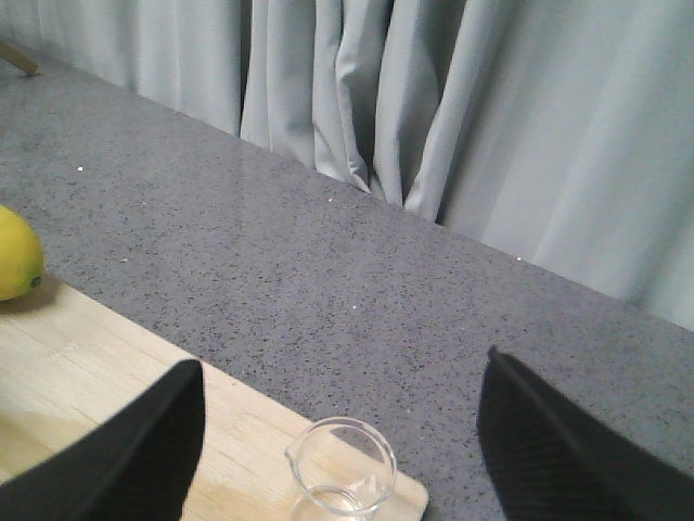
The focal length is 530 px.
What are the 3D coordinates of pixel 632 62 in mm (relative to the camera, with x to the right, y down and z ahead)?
(231, -153, 439)

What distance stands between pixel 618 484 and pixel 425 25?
498mm

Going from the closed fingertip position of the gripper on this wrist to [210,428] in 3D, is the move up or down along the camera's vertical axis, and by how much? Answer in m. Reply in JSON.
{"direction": "down", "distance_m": 0.074}

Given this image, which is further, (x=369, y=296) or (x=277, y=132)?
(x=277, y=132)

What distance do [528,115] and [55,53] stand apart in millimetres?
708

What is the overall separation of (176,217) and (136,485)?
1.556 ft

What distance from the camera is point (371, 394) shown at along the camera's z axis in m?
0.380

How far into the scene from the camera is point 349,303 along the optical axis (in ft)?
1.510

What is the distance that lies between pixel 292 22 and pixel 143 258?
303 mm

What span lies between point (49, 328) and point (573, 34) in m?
0.477

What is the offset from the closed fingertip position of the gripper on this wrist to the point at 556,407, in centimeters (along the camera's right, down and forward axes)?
(3.4, -0.5, -2.6)

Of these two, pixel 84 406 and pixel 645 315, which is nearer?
pixel 84 406

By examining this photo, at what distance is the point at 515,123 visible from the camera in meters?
0.528

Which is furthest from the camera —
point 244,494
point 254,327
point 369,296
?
point 369,296

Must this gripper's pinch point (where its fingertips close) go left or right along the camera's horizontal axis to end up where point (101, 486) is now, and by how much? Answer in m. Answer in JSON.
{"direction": "left", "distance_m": 0.033}

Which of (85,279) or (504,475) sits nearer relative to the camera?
(504,475)

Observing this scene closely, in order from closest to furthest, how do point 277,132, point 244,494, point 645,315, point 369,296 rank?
point 244,494 < point 369,296 < point 645,315 < point 277,132

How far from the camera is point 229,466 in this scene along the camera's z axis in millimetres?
297

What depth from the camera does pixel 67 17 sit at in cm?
76.3

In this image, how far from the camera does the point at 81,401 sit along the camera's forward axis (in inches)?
12.48

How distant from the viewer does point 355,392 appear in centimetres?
37.8

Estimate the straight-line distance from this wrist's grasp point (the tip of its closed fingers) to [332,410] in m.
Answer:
0.257

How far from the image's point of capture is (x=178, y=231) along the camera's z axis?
0.505 metres

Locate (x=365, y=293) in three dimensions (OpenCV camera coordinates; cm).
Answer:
(1.4, 4.0, 47.4)

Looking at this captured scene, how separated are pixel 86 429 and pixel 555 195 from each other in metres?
0.449

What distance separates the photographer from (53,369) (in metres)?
0.332

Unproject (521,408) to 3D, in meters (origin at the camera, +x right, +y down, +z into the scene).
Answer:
(0.030, 0.028, 0.095)
